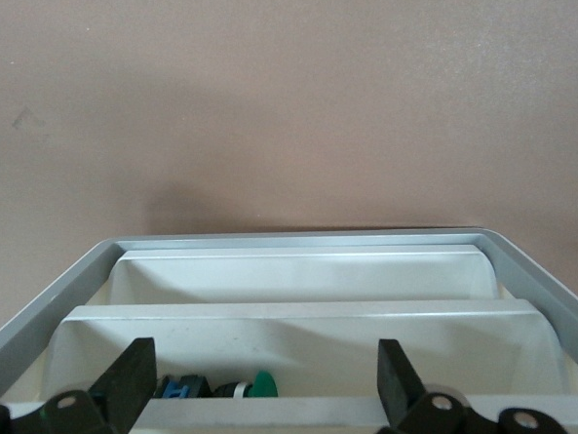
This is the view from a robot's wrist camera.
**Is the spot at pixel column 75, row 284 at a shallower depth than the spot at pixel column 343, row 202?**
yes

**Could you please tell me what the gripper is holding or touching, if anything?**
The gripper doesn't appear to be holding anything, as nothing is between its open fingers at their tips.

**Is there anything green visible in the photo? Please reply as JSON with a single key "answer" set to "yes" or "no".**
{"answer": "yes"}

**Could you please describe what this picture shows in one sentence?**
A pale, grey-rimmed container with long compartments sits against a plain brownish surface, with a few small parts inside and two black gripper fingers at the bottom edge.

**Could you estimate how far the green-capped button @ column 258, row 384 is from the camera (centimeters)? Just the number.**
20.7

**Quick one: the spot at pixel column 346, row 347 nearer the lens than the spot at pixel column 322, row 145?**
yes

